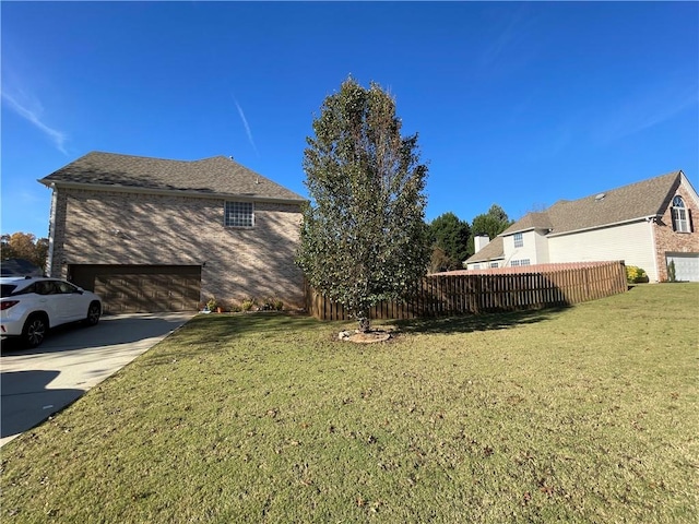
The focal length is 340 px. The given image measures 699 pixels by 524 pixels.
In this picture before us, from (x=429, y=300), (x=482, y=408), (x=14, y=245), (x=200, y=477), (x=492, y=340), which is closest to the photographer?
(x=200, y=477)

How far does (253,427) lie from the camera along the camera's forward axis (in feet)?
11.7

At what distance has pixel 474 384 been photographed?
472cm

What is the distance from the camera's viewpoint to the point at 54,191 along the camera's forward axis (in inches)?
569

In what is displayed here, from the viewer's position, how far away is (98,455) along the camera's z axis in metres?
3.12

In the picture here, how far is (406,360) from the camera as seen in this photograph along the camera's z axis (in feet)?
20.3

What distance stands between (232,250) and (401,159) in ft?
35.3

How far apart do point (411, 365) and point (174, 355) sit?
15.6 feet

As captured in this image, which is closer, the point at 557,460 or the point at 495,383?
the point at 557,460

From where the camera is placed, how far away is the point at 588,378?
479 centimetres

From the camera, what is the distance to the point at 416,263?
8.21 m

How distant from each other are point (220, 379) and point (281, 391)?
122 centimetres

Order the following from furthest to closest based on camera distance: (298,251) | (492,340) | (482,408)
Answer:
(298,251)
(492,340)
(482,408)

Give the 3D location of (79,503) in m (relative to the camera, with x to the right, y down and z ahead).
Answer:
(-1.97, 1.76, 2.47)

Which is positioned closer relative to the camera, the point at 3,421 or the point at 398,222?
the point at 3,421

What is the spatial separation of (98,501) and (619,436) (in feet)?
14.6

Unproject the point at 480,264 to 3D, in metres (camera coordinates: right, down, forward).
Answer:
(13.51, 0.28, 35.12)

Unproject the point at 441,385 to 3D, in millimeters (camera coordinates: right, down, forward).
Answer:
(1287, 1729, 4730)

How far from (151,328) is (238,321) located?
104 inches

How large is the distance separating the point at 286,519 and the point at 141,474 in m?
1.41

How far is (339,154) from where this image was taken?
27.1 ft

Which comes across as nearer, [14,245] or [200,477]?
[200,477]

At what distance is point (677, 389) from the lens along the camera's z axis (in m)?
4.27
